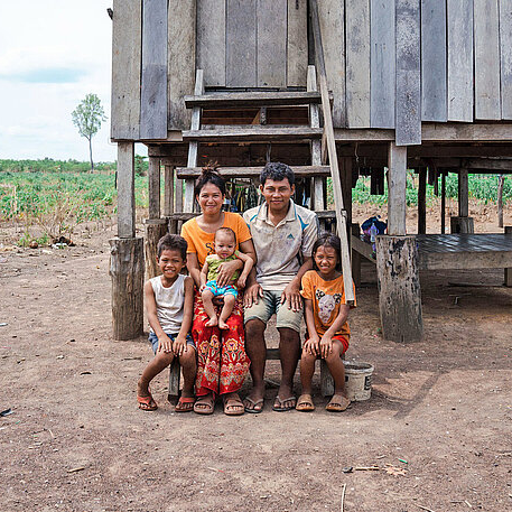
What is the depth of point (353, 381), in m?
4.312
